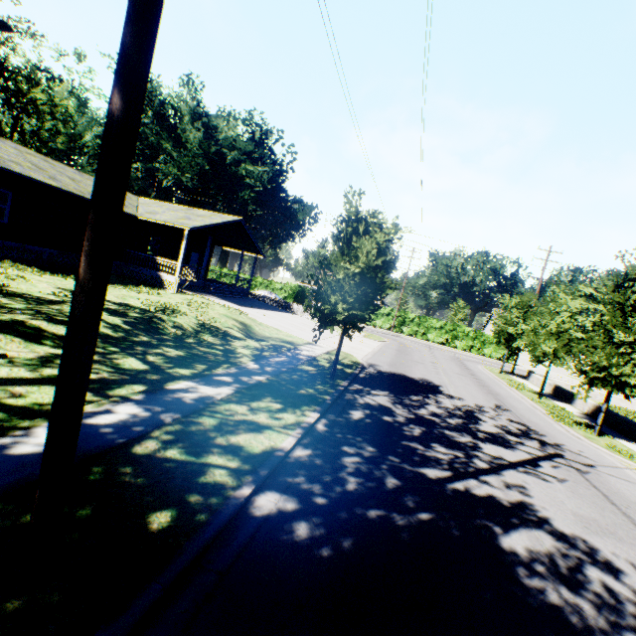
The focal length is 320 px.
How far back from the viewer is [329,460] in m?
6.07

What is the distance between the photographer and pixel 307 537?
4.06m

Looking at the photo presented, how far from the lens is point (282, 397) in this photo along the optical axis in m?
8.49

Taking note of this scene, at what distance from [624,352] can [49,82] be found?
55.4 m

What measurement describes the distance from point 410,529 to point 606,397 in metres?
13.4

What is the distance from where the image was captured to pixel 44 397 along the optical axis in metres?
5.71

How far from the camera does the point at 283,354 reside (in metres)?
13.7

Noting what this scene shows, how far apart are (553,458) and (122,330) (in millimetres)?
13699

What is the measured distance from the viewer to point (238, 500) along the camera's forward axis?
4238 mm

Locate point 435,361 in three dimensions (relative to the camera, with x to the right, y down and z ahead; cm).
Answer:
(936, 344, 2528)

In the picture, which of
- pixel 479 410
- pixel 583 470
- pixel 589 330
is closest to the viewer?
pixel 583 470

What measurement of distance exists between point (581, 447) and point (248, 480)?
40.5 feet

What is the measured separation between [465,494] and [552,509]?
6.28 ft

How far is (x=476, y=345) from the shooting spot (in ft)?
140

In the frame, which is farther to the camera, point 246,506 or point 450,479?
point 450,479

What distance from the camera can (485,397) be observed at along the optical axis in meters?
15.7

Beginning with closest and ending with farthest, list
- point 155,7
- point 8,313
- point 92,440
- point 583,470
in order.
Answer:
point 155,7 → point 92,440 → point 8,313 → point 583,470

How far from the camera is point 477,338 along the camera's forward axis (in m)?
43.0

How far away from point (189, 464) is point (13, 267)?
1507 cm

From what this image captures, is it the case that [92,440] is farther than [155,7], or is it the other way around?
[92,440]

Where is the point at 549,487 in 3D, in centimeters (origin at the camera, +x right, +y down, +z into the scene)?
(529, 388, 729)

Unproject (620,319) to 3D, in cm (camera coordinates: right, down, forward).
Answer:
(1212, 6, 1274)

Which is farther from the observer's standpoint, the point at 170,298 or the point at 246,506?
the point at 170,298
